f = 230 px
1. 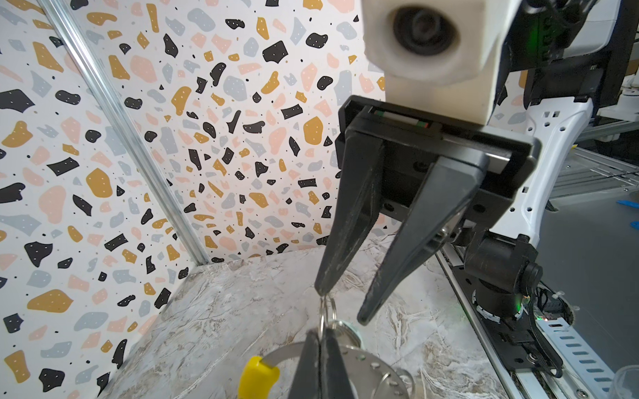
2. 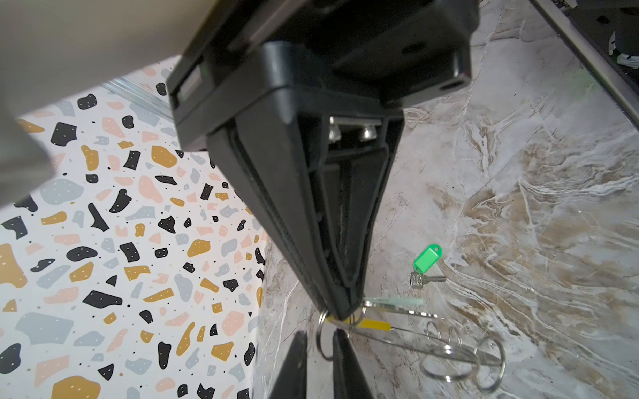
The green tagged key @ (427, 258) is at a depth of 0.348 m.
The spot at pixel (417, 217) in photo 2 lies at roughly 0.386 m from the camera.
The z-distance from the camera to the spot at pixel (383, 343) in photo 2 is 0.354 m.
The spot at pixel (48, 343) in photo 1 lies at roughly 0.412 m from the camera.
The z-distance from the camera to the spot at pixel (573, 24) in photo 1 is 0.161 m.
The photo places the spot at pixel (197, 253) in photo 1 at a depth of 0.788 m.
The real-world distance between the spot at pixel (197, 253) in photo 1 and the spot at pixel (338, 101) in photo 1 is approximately 0.643 m.
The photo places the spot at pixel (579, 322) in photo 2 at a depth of 0.223 m.
